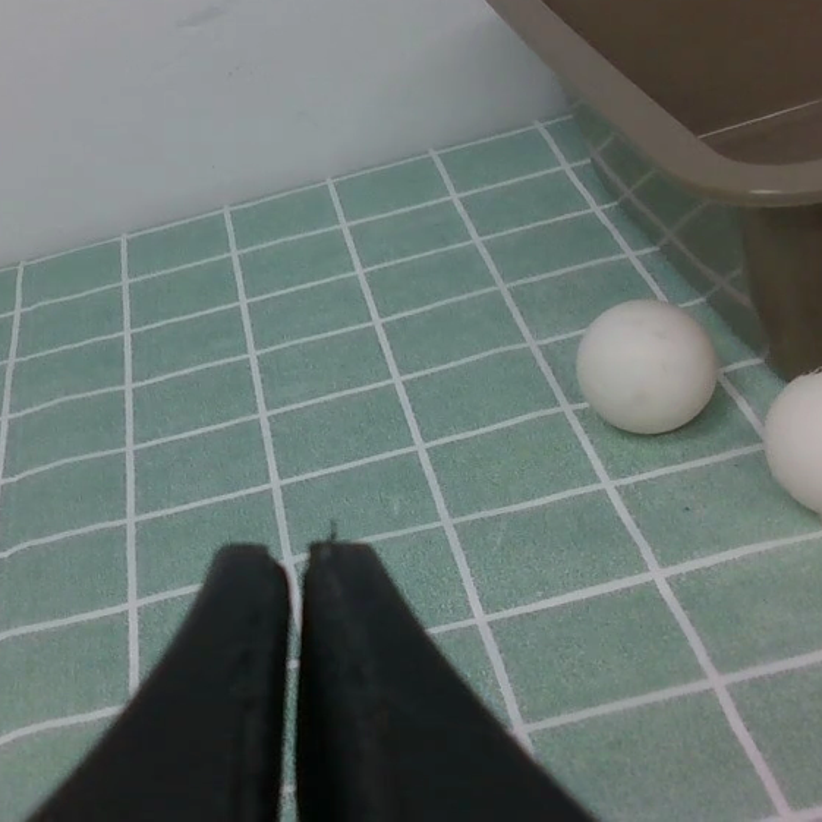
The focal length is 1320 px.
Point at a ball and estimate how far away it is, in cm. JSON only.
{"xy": [646, 355], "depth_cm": 37.9}
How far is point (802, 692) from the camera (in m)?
0.310
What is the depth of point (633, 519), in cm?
37.0
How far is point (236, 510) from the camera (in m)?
0.414
